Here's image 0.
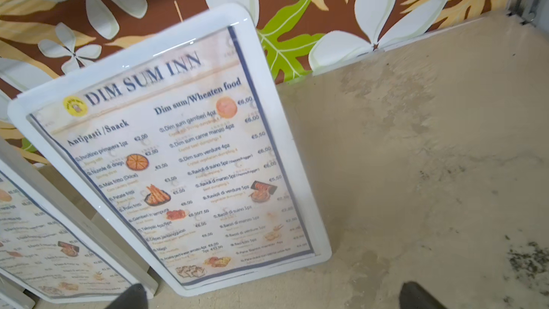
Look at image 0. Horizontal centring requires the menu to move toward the right.
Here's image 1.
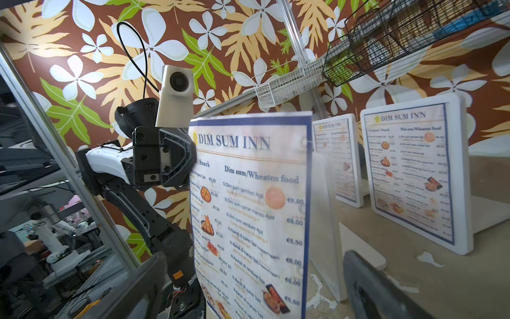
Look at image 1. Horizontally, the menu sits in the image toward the right.
